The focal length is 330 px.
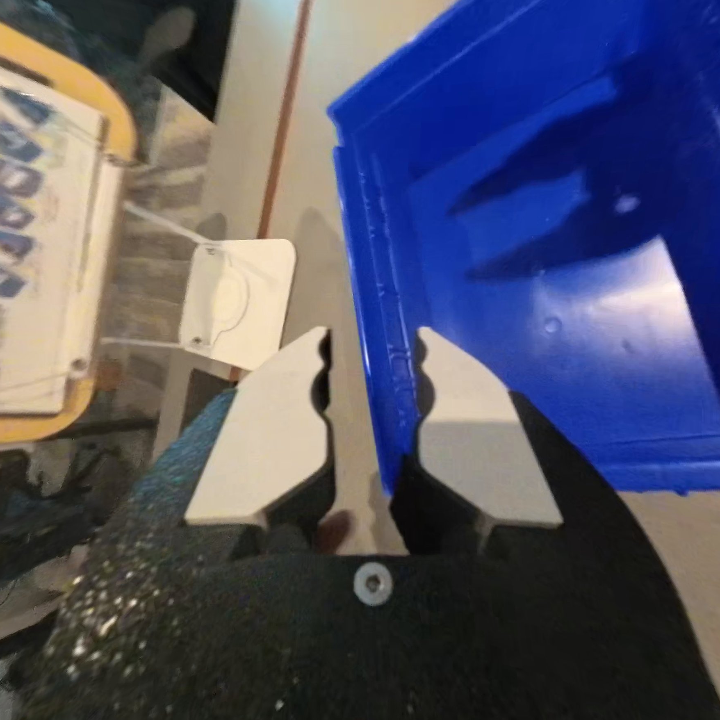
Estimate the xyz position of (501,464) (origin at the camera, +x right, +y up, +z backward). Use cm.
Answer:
(3.1, -2.3, -7.2)

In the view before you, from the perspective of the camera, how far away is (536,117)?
257 millimetres

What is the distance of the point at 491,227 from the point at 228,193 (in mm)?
398

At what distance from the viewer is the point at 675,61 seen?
18.5 centimetres

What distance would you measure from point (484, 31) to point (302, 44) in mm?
332

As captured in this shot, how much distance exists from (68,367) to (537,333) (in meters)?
0.41

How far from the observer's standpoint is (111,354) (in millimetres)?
2317

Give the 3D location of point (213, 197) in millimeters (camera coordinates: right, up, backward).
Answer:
(-225, 252, -514)

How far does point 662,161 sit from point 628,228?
0.04m

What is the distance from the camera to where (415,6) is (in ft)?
1.08

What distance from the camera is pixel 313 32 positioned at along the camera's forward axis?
0.41 m

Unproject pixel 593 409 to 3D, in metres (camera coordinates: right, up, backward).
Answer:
(0.163, -0.034, -0.224)

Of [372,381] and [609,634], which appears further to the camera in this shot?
[372,381]

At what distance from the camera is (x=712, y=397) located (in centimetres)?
19.2

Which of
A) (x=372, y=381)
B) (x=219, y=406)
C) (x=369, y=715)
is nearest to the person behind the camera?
(x=369, y=715)

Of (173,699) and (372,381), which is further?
(372,381)

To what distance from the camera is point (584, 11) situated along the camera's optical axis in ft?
0.65

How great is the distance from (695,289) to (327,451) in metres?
0.26

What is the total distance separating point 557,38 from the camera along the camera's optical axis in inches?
8.28

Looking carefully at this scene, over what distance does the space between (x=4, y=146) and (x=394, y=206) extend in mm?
324

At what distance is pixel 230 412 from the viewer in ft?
0.28

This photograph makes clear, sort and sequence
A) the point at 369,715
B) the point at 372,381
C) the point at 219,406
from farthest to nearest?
the point at 372,381, the point at 219,406, the point at 369,715
